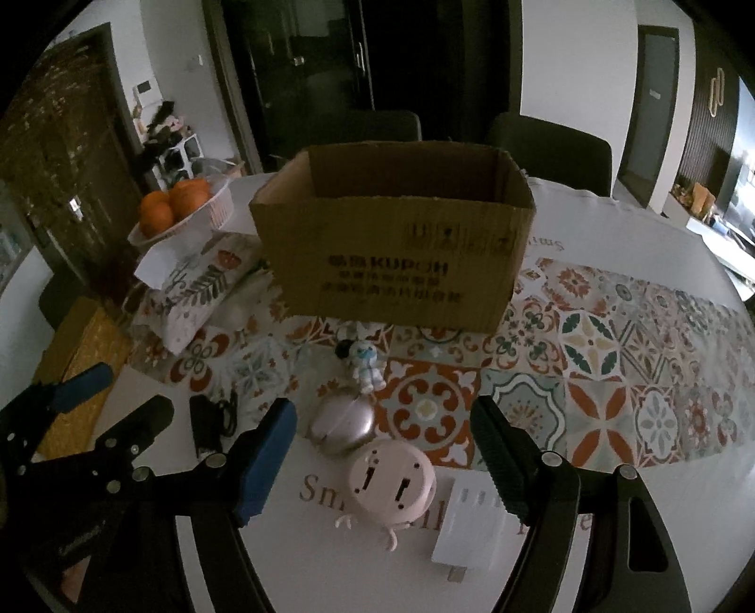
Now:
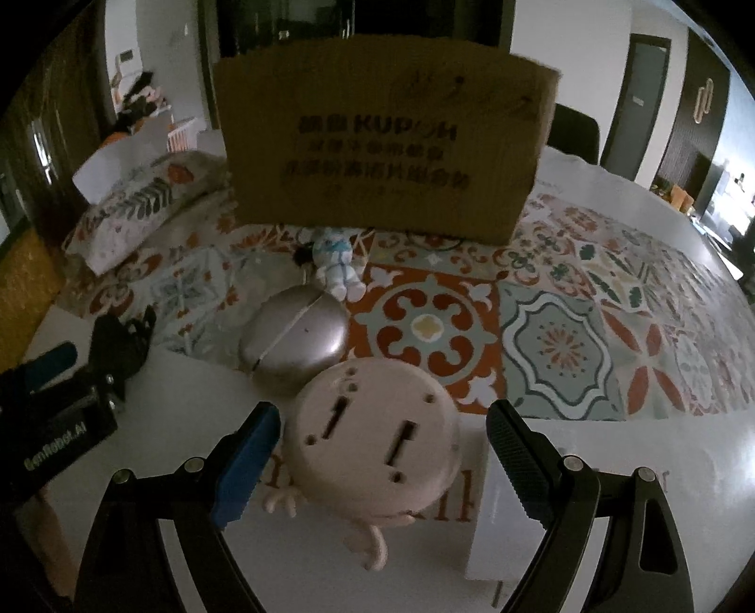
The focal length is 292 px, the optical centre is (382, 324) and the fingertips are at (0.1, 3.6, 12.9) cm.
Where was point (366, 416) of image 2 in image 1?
[384, 476]
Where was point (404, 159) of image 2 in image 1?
[410, 285]
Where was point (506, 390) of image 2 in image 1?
[474, 452]
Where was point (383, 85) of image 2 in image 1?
[389, 237]
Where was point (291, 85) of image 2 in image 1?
[318, 233]
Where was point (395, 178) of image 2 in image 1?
[405, 296]
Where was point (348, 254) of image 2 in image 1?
[373, 359]
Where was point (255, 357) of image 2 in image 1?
[320, 436]
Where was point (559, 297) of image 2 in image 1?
[531, 377]
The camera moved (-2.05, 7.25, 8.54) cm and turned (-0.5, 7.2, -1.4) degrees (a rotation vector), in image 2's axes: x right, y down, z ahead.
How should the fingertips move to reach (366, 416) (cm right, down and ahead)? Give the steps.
Same point in image 1: (384, 476)
Lens distortion: too large to triangulate
Estimated depth ≈ 10.1 cm
Right of the camera = (x - centre x) · depth / focal length = (366 - 382) · 10.1 / 292 = -0.6 cm
Down from the camera = (y - centre y) · depth / focal length = (416 - 324) · 10.1 / 292 = 3.2 cm
From the fingertips = (right, down, depth) - fingertips = (-0.6, 3.2, 10.1) - (0.1, 3.6, 12.9) = (-0.7, -0.4, -2.8) cm
Would closing now pinch that exact spot? maybe
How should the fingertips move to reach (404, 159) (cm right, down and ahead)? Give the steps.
Same point in image 1: (410, 285)
Lens distortion: too large to triangulate
Estimated depth ≈ 17.0 cm
Right of the camera ≈ 1.5 cm
Down from the camera ≈ -10.9 cm
From the fingertips = (right, down, depth) - fingertips = (1.5, -10.9, 17.0) - (0.1, 3.6, 12.9) = (1.4, -14.5, 4.1) cm
Would closing now pinch that exact spot? no
